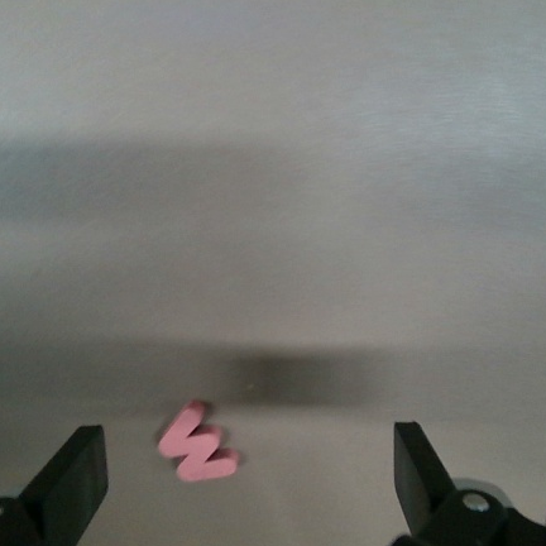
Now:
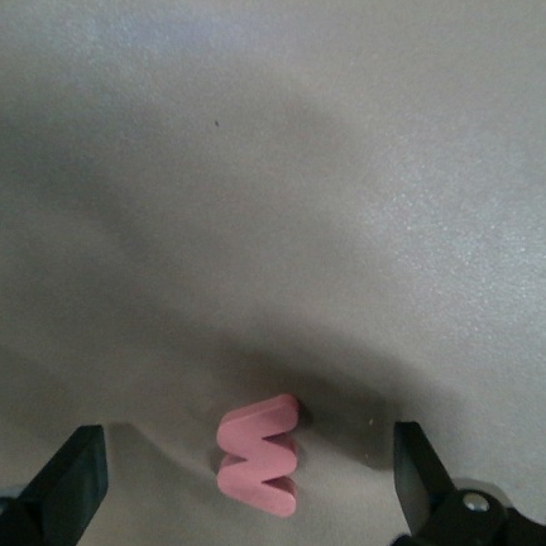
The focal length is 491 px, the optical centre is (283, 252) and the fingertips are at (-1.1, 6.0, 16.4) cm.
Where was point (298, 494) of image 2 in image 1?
[237, 455]
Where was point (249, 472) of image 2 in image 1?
[194, 460]
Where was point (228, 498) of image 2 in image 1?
[189, 482]
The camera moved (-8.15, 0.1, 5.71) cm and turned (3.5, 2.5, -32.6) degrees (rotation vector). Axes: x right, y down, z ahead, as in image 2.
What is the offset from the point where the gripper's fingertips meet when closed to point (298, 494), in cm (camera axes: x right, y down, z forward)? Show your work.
Same point in image 1: (237, 455)
Lens distortion: small
With the camera's turn undone = (237, 455) rotated by (-3.5, -2.5, 32.6) degrees = (101, 426)
Disparity in x = 101 - 298 = -197 px
Pixels from centre = 101 - 283 = -182 px
Depth = (focal length × move right - pixels from centre × move ahead) / disparity = (491 × (-8.15) - (-182) × 5.71) / (-197) = (-4001.65 - (-1039.22)) / (-197) = -2962.43 / (-197) = 15.0 cm
Right of the camera = (x - centre x) × depth / focal length = (298 - 283) × 15.0 / 491 = 0.5 cm
Down from the camera = (y - centre y) × depth / focal length = (494 - 252) × 15.0 / 491 = 7.4 cm
From the fingertips = (right, down, depth) - fingertips = (0.5, 7.4, 15.0) - (-1.1, 6.0, 16.4) = (1.6, 1.4, -1.4) cm
Between the fingers? maybe
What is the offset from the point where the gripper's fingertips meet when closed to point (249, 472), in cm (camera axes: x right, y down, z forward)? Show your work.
Same point in image 1: (194, 460)
Lens distortion: small
With the camera's turn undone = (194, 460) rotated by (-3.5, -2.5, 32.6) degrees = (60, 407)
Disparity in x = 60 - 249 = -189 px
Pixels from centre = 60 - 283 = -223 px
Depth = (focal length × move right - pixels from centre × move ahead) / disparity = (491 × (-8.15) - (-223) × 5.71) / (-189) = (-4001.65 - (-1273.33)) / (-189) = -2728.32 / (-189) = 14.4 cm
Right of the camera = (x - centre x) × depth / focal length = (249 - 283) × 14.4 / 491 = -1.0 cm
Down from the camera = (y - centre y) × depth / focal length = (472 - 252) × 14.4 / 491 = 6.5 cm
From the fingertips = (right, down, depth) - fingertips = (-1.0, 6.5, 14.4) - (-1.1, 6.0, 16.4) = (0.1, 0.5, -2.0) cm
Between the fingers? yes
